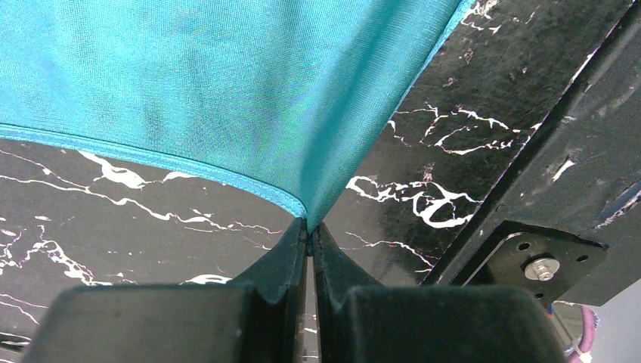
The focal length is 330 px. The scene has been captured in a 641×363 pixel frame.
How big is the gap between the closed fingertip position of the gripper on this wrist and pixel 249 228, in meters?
0.052

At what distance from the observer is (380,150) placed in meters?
0.155

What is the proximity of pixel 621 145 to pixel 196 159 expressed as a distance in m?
0.203

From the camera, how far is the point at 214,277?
0.704ft

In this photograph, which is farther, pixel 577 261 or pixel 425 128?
pixel 577 261

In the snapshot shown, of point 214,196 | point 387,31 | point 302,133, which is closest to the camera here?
point 387,31

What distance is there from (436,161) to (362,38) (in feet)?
0.228

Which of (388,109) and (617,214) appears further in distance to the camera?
(617,214)

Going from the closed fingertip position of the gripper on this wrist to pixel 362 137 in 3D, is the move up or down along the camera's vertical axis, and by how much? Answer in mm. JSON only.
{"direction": "up", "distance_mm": 38}

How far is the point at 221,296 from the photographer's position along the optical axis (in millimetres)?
33

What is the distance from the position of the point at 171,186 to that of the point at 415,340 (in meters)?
0.162

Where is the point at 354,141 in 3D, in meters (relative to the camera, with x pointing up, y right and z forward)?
(0.018, 0.017, 0.141)

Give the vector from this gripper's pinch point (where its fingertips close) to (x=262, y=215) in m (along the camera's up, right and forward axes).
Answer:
(0.001, -0.026, 0.030)

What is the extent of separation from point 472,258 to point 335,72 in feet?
0.494

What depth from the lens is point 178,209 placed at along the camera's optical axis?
17.8 cm

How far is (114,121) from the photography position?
14.4cm

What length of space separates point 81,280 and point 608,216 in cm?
32.6

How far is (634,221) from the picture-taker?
0.181 metres

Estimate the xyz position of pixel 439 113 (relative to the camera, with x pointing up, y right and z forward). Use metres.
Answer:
(0.031, 0.055, 0.143)

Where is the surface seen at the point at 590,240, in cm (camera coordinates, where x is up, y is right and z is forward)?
(-3.4, 16.6, 19.4)

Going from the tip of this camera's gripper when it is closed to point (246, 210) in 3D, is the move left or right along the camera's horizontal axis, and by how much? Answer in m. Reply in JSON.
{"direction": "left", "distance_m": 0.034}

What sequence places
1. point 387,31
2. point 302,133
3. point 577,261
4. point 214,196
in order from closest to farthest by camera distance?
point 387,31 → point 302,133 → point 214,196 → point 577,261

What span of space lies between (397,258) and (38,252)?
0.731 ft

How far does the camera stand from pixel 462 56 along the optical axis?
0.128m

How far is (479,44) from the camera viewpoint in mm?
125

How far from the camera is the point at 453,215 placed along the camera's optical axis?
17.9 cm

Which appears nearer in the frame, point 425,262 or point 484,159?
point 484,159
